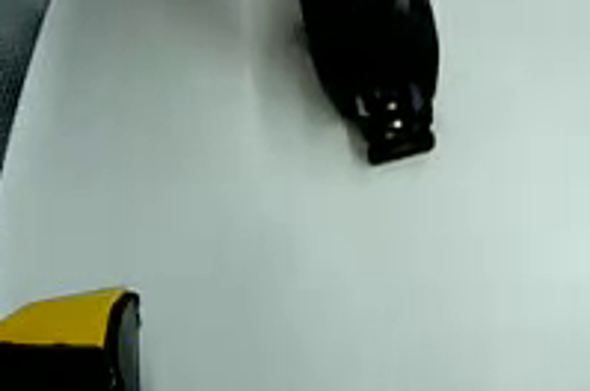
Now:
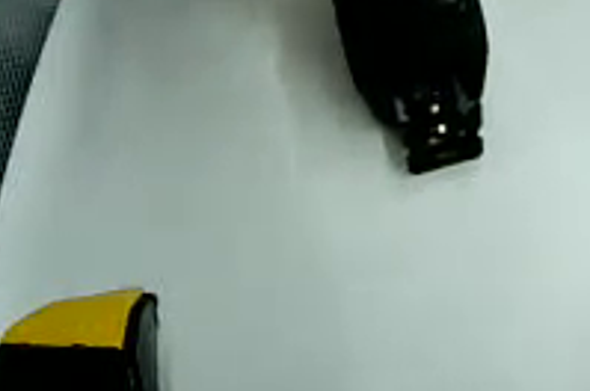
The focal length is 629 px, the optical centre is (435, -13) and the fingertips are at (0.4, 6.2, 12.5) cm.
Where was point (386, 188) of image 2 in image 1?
[347, 179]
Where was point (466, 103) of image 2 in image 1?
[420, 102]
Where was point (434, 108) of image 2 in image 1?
[391, 105]
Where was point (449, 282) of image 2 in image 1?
[406, 267]
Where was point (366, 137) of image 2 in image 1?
[329, 130]
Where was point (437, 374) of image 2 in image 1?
[397, 354]
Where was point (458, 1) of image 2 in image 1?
[411, 12]
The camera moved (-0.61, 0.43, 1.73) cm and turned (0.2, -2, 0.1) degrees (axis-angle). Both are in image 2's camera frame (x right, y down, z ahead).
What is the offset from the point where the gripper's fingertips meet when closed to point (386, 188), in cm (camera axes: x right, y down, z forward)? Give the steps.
Same point in image 1: (347, 179)
Lens distortion: too large to triangulate
Depth: about 18.7 cm
Right of the camera: about -1.5 cm
Down from the camera: about 6.2 cm
From the fingertips = (right, down, depth) - fingertips = (-1.5, 6.2, 18.7) - (0.4, 6.2, 12.5) = (-1.9, 0.0, 6.2) cm
If I closed now, would that point be between the fingertips? no
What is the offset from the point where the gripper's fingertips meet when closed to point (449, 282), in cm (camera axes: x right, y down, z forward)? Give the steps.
Same point in image 1: (406, 267)
Lens distortion: too large to triangulate
Depth: about 16.1 cm
Right of the camera: about 0.4 cm
Down from the camera: about 8.2 cm
From the fingertips = (right, down, depth) - fingertips = (0.4, 8.2, 16.1) - (0.4, 6.2, 12.5) = (0.0, 2.0, 3.6) cm
If I closed now, would that point be between the fingertips? no
